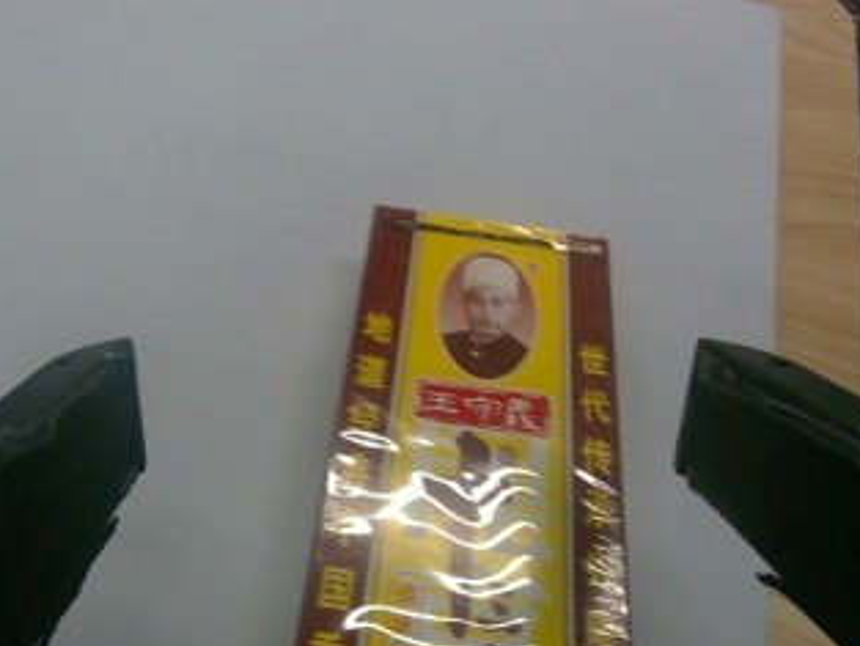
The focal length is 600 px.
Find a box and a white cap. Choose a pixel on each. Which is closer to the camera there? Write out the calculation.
Box: at (468, 567), depth ≈ 11.0 cm
White cap: at (487, 270), depth ≈ 14.0 cm
Depths: 11.0 < 14.0
Closer: box
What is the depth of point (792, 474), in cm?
7.0
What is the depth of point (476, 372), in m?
0.128
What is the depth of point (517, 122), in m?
0.202
